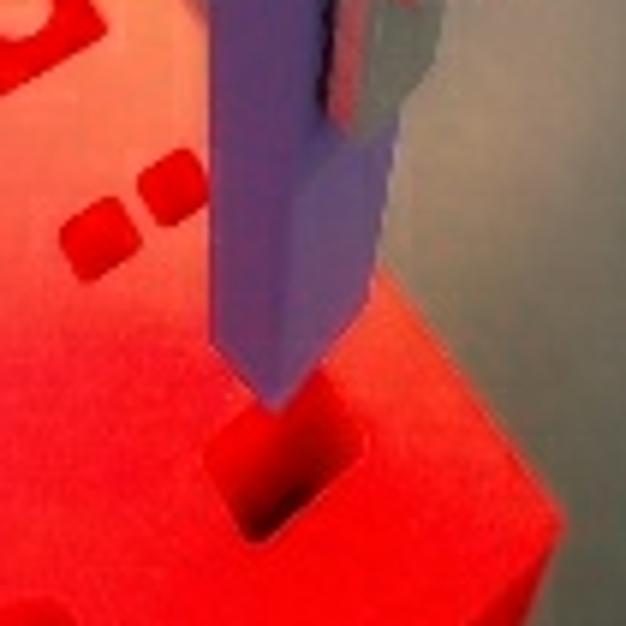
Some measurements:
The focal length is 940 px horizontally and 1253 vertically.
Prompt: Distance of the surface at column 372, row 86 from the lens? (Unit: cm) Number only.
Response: 12.9

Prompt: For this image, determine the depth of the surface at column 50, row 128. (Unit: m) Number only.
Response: 0.271

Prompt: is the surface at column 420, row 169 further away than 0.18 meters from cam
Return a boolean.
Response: True

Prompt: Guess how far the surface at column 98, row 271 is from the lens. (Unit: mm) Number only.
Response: 270

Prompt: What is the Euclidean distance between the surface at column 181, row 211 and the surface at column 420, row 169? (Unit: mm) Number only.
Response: 97

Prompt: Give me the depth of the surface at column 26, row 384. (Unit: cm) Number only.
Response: 23.3

